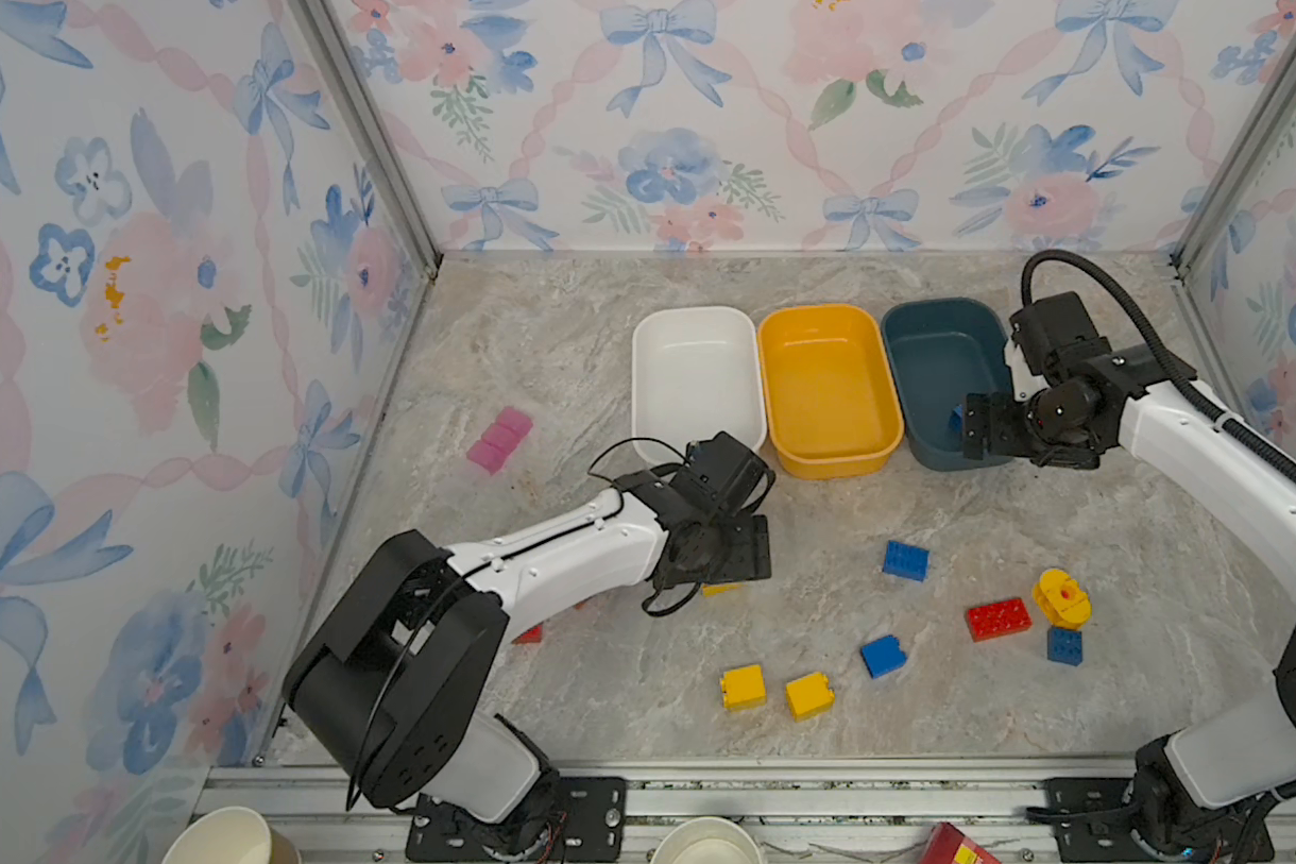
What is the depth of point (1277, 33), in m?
0.986
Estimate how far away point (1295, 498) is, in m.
0.496
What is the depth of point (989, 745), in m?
0.803
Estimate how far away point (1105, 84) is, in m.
1.040
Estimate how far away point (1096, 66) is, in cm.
102.4
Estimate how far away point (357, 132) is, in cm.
104.6
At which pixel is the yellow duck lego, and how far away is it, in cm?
(1057, 594), 87.2 cm
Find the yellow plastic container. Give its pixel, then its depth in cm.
(835, 413), 103.8 cm
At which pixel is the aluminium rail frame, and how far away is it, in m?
(831, 851), 0.741 m
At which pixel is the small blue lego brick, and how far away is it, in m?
(1066, 645), 0.846 m
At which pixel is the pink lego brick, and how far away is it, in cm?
(511, 427), 102.1 cm
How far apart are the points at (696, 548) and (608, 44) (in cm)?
65.5
